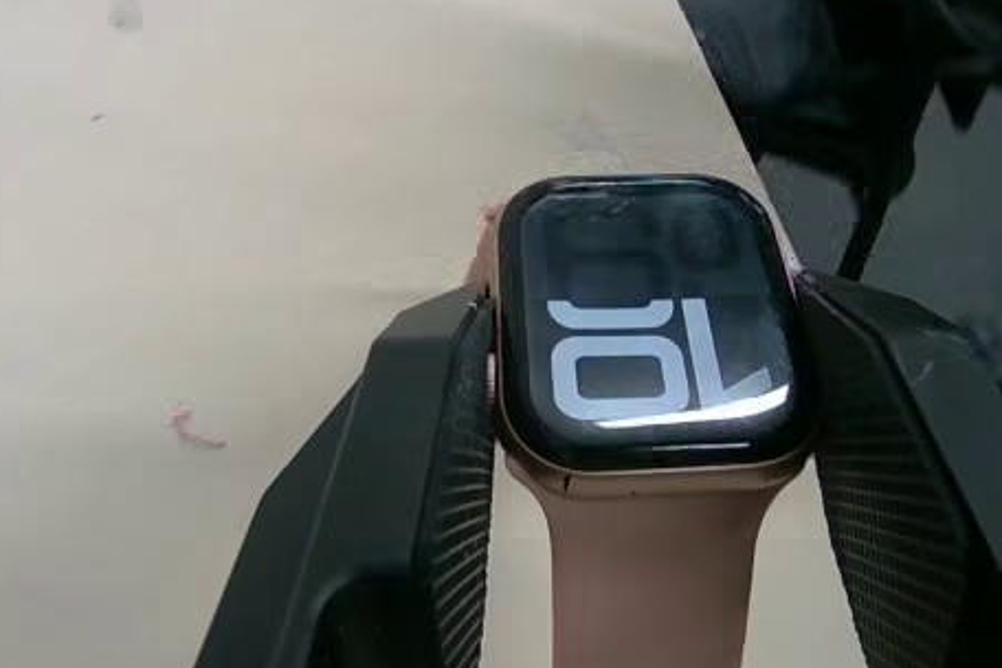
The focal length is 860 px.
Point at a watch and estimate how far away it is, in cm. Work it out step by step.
Position in the image: (653, 381)
Edges: (510, 465), (802, 460)
Apparent size = √((802 - 510)² + (465 - 460)²) = 292 px
True size ≈ 2.9 cm
Depth = focal length · true size / apparent size = 860 · 2.9 / 292 = 8.5 cm
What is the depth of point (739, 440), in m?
0.084
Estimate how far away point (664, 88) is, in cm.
32.9
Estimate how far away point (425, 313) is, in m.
0.092
